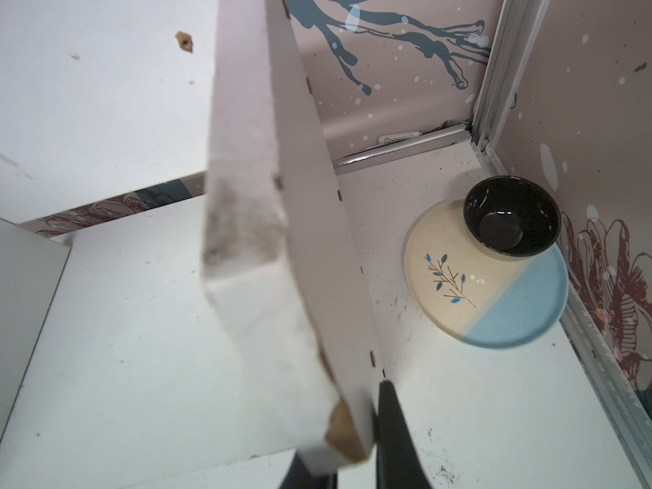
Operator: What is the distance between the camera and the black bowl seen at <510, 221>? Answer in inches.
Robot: 14.4 inches
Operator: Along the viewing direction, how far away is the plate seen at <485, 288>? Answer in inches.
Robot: 13.9 inches
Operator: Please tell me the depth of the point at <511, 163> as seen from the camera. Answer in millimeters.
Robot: 455 millimeters
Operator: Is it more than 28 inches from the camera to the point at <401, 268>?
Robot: no
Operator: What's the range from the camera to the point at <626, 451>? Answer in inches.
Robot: 10.5 inches
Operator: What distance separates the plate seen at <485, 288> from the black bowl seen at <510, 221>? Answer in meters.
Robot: 0.099 meters
